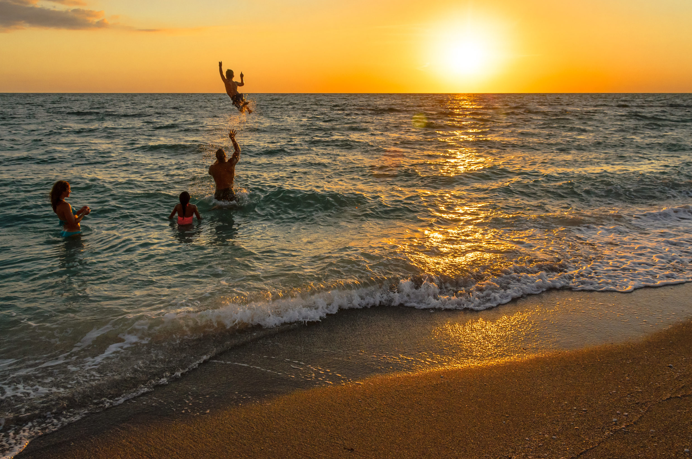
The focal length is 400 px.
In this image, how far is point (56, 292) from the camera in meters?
5.86

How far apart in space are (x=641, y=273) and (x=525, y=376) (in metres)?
4.15

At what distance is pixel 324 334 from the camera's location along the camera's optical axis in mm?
5021

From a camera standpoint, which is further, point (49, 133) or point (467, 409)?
point (49, 133)

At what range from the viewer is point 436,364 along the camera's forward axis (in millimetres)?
4343

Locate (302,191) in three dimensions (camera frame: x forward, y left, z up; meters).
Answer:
(11.89, 1.27, 1.13)

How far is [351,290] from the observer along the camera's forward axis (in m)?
6.02

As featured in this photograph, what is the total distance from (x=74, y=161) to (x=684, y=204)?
2060 centimetres

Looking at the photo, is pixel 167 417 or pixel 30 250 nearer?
pixel 167 417

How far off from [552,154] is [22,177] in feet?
69.5

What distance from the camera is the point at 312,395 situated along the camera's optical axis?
12.6 feet

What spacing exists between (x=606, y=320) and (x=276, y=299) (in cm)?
437

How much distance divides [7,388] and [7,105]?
65.7 meters

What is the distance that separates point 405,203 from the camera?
36.3ft

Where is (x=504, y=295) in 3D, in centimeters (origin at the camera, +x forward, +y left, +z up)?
(605, -237, -98)

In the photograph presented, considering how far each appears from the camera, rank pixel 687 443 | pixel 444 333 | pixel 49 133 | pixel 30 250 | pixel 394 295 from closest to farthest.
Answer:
pixel 687 443 < pixel 444 333 < pixel 394 295 < pixel 30 250 < pixel 49 133

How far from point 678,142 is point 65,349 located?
96.2 ft

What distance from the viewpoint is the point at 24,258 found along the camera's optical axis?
23.3ft

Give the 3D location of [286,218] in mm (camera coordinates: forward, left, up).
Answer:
(9939, 1477, 273)

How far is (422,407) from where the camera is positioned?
3652mm

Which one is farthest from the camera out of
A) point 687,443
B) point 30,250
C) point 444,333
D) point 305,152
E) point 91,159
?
point 305,152

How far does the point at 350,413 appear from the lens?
141 inches

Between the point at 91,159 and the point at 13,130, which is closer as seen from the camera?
the point at 91,159
